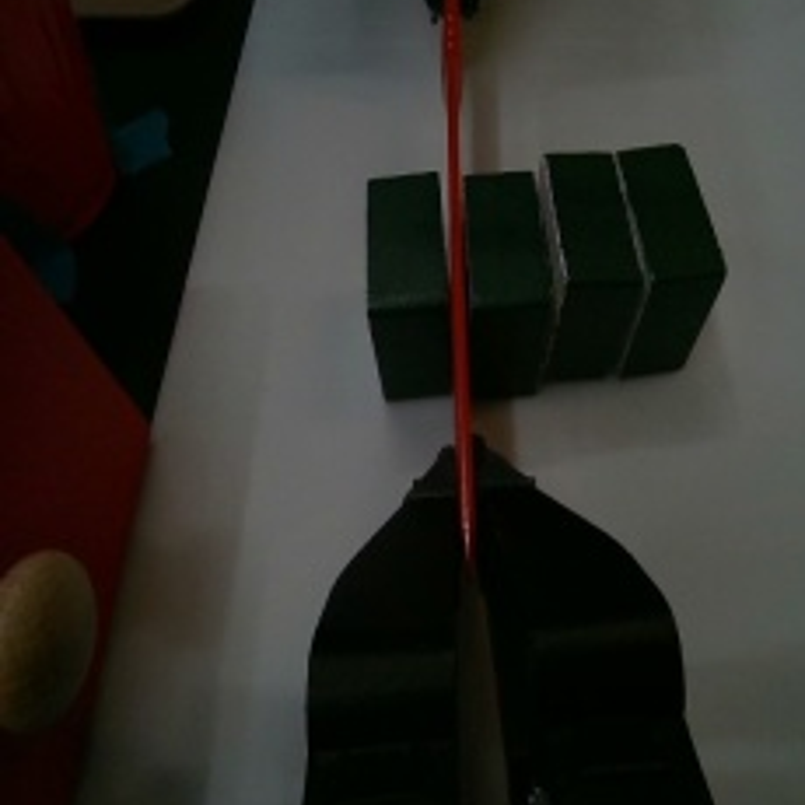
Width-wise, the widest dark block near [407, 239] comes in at 20 millimeters.
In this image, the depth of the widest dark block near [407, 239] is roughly 146 millimeters.
